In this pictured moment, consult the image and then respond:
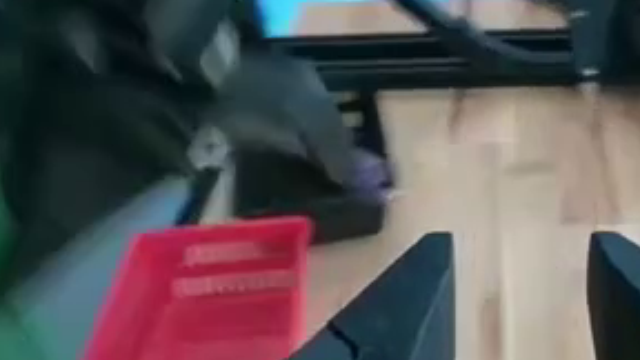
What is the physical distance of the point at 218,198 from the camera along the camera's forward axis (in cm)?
59.6

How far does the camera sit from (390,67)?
685 millimetres

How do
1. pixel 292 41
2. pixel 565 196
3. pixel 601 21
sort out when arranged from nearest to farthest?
1. pixel 565 196
2. pixel 601 21
3. pixel 292 41

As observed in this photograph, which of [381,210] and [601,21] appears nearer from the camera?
[381,210]

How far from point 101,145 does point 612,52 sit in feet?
1.676

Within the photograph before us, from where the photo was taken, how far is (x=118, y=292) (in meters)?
0.460

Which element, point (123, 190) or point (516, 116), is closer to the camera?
point (123, 190)

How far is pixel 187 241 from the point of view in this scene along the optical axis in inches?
19.24

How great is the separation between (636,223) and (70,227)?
38.7cm

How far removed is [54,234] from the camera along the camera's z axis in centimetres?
25.6

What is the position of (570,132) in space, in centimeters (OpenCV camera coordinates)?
(21.2, -4.0, 58.5)

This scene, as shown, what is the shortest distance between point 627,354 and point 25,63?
0.713ft

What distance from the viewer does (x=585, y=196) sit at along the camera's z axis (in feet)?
1.718

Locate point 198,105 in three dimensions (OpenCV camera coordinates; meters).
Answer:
(-0.041, -0.026, 0.264)

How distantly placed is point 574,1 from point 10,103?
60.4 cm

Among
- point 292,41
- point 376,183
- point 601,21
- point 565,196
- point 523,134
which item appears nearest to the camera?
point 376,183

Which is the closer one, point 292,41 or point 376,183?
point 376,183

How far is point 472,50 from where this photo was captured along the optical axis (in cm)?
63.5

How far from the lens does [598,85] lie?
626 mm

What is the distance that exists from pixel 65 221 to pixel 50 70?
4.9 centimetres

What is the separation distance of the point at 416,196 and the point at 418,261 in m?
0.471

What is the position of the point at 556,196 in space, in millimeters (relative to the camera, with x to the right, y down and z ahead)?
(181, 13, 530)

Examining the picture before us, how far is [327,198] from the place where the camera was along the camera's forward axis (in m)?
0.512
